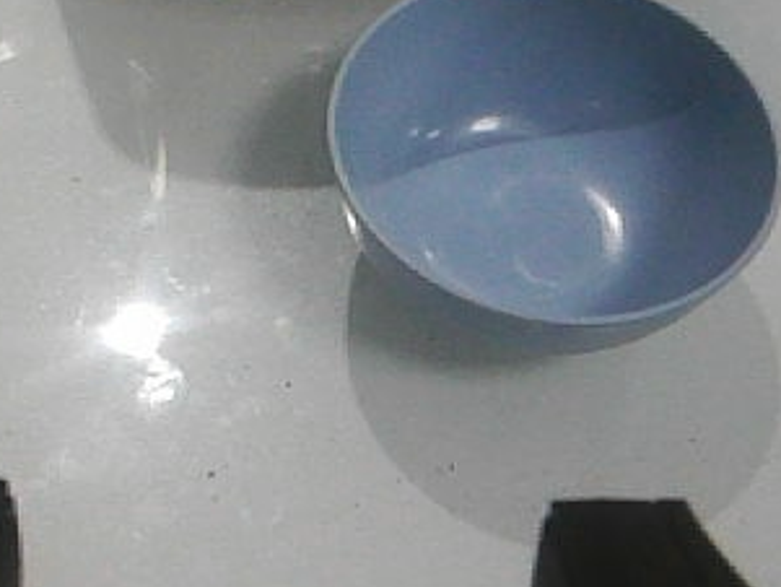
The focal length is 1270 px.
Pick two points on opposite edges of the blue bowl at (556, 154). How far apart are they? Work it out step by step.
True size ≈ 13.3 cm
Edge pixels: (342, 70), (768, 226)
Size in the image = √((768 - 342)² + (226 - 70)²) = 454 px
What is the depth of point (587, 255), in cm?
41.8
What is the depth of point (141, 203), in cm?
43.1
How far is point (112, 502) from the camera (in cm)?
37.2
